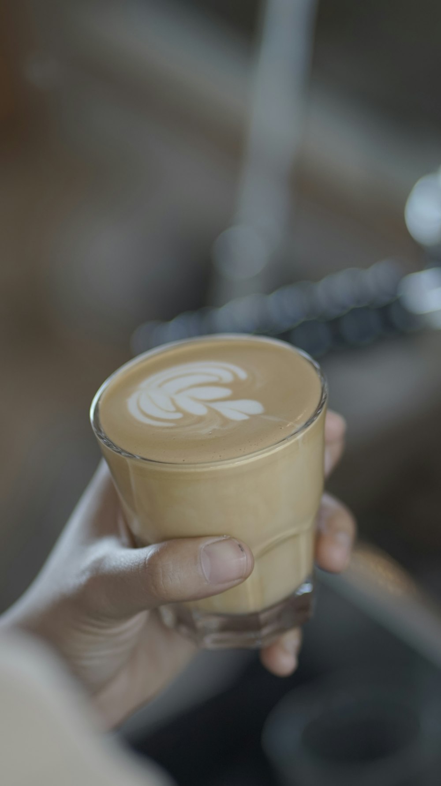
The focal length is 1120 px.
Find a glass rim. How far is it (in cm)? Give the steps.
Location: (222, 460)
Endpoints: (92, 420), (325, 383)
Size in pixels = √((325 - 92)² + (420 - 383)²) = 236 px
True size ≈ 8.2 cm
Distance = focal length × true size / size in pixels = 1120 × 8.2 / 236 = 38.9 cm
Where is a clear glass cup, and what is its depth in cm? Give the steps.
Location: (239, 513)
Endpoints: (149, 352), (286, 628)
Size in pixels = √((286 - 149)² + (628 - 352)²) = 308 px
True size ≈ 10.7 cm
Distance = focal length × true size / size in pixels = 1120 × 10.7 / 308 = 38.9 cm
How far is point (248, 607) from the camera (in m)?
0.421
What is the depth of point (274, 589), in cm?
42.2
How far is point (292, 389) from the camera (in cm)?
39.4
